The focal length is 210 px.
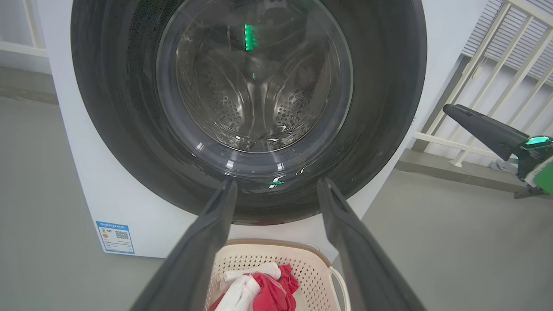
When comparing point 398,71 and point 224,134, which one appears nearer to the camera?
point 398,71

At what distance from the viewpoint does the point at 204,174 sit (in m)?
0.382

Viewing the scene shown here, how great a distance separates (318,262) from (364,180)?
9.66 inches

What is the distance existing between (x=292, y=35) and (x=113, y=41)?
0.768 feet

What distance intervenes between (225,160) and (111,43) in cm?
24.3

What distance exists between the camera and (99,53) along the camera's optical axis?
0.835ft

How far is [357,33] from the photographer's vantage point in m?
0.272

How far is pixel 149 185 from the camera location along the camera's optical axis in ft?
1.188

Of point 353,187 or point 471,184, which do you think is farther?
point 471,184

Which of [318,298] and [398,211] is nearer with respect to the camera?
[318,298]

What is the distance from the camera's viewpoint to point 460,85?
3.892ft

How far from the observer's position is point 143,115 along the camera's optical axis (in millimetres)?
314

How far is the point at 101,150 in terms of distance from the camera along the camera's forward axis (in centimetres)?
35.6

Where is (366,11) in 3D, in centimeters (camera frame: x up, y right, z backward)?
(17.2, 11.0, -25.4)

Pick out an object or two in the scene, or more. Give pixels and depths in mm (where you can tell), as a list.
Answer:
- drum (254,107)
- white railing (496,65): 1110 mm

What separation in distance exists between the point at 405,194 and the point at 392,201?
0.147 m

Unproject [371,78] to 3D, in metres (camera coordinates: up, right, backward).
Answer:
(0.104, 0.136, -0.300)

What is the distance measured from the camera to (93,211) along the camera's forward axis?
0.426 metres
